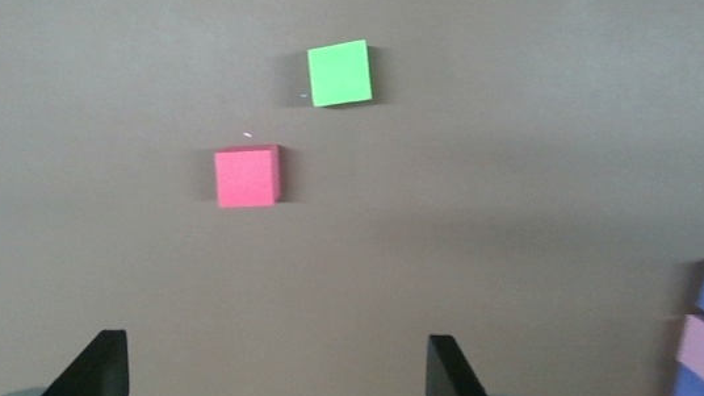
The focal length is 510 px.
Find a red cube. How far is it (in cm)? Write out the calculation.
Pixel: (244, 176)
Endpoints: (246, 147), (250, 206)
Size in the image = √((250 - 246)² + (206 - 147)²) = 59 px
Physical size ≈ 6.5 cm
Distance = focal length × physical size / size in the image = 510 × 6.5 / 59 = 56.2 cm
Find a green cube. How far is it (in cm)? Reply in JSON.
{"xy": [340, 73], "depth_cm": 53.2}
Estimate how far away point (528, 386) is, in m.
0.616
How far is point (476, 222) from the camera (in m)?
0.594
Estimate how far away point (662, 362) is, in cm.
60.1
